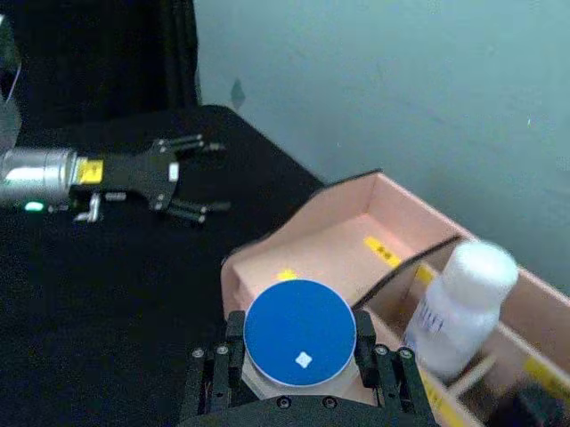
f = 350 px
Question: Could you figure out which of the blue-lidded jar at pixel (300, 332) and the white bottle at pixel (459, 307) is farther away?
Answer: white bottle

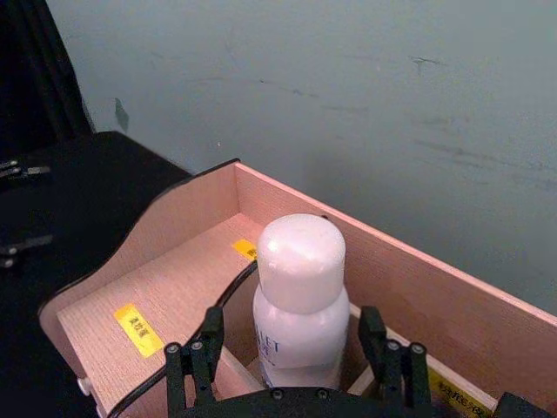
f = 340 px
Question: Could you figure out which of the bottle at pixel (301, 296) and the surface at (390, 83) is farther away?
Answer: surface at (390, 83)

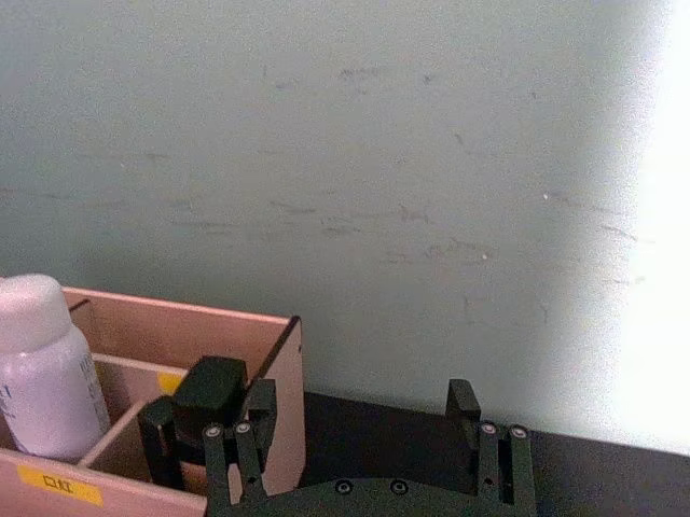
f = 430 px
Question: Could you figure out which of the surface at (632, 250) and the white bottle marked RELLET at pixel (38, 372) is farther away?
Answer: surface at (632, 250)

